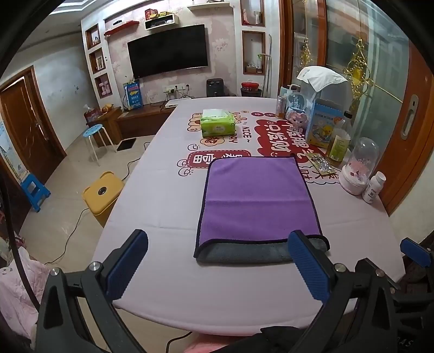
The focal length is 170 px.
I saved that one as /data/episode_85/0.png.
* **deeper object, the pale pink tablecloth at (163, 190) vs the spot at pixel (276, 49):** the spot at pixel (276, 49)
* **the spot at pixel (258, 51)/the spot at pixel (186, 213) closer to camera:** the spot at pixel (186, 213)
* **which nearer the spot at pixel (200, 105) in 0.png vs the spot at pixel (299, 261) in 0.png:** the spot at pixel (299, 261) in 0.png
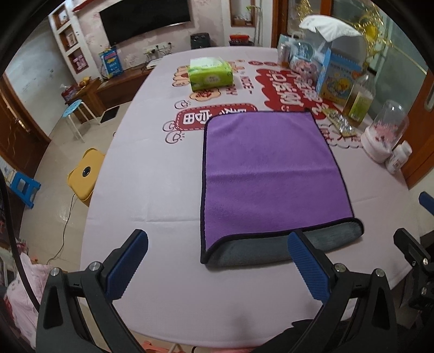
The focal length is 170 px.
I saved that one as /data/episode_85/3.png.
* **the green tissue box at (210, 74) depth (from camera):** 42.6 centimetres
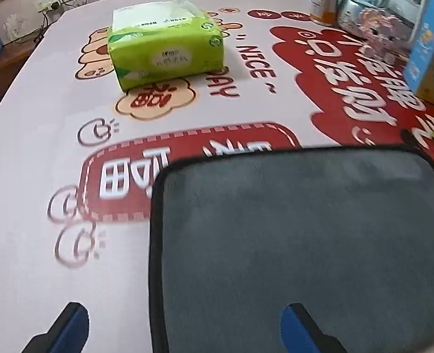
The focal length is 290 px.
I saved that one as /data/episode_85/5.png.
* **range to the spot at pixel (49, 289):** 18.5 centimetres
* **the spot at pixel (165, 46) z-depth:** 30.7 centimetres
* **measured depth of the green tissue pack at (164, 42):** 30.4 centimetres
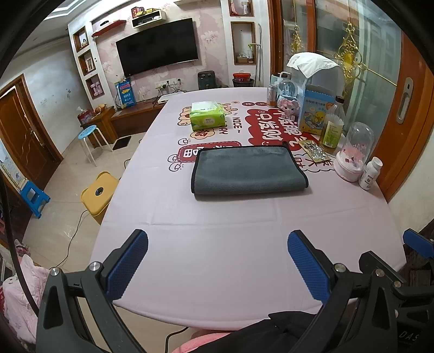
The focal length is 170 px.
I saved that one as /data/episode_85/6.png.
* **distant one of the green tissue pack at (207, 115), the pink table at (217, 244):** the green tissue pack
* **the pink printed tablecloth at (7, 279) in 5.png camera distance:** 18.8 centimetres
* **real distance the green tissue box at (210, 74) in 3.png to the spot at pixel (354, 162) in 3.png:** 46.8 centimetres
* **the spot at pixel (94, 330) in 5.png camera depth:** 16.8 centimetres
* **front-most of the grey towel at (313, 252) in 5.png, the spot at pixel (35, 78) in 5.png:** the grey towel at (313, 252) in 5.png
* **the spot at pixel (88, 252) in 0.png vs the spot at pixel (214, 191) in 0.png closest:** the spot at pixel (214, 191) in 0.png
